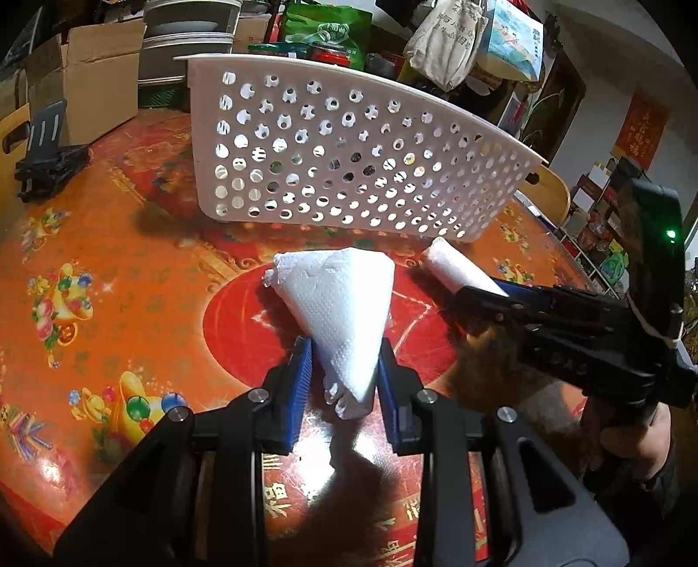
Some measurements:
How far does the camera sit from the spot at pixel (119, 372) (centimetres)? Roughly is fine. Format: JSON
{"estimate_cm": 10}

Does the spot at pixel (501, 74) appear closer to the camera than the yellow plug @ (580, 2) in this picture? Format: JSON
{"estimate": null}

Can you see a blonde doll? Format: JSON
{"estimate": false}

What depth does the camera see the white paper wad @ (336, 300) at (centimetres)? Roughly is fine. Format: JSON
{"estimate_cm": 12}

